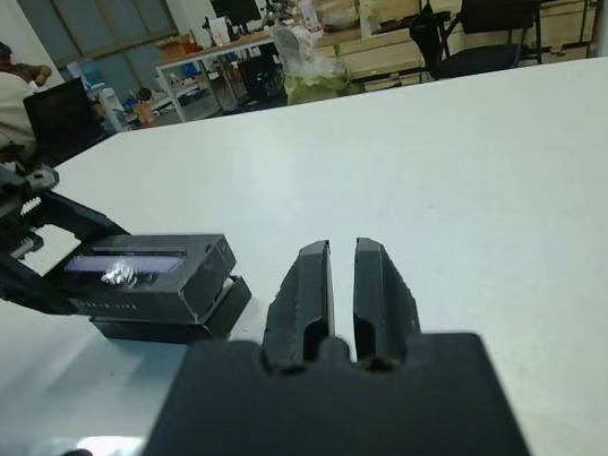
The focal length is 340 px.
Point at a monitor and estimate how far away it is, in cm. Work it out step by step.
Location: (234, 5)
Endpoints: (216, 13), (255, 1)
Span in the image = √((255 - 216)² + (13 - 1)²) = 41 px
Real span ≈ 42.2 cm
Distance = focal length × real span / span in the image = 340 × 42.2 / 41 = 350.0 cm
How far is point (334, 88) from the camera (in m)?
2.426
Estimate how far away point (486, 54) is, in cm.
195.0
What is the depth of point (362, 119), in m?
0.528
